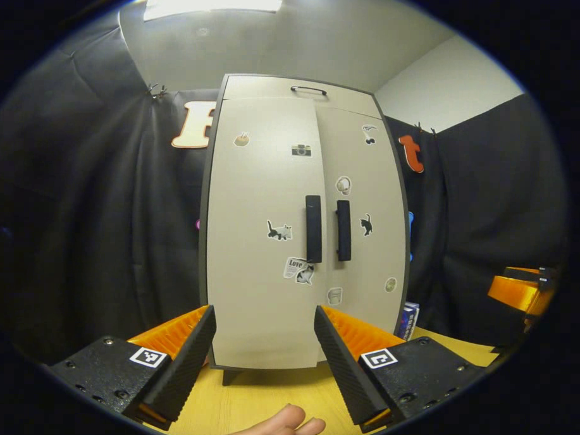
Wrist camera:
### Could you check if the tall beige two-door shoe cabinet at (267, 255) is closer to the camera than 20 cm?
No

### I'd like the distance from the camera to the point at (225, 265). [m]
0.311 m

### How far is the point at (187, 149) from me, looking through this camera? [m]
0.716 m

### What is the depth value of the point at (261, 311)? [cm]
30.2 cm

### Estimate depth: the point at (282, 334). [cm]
29.8 cm

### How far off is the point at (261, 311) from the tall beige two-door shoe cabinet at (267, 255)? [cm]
11.1 cm

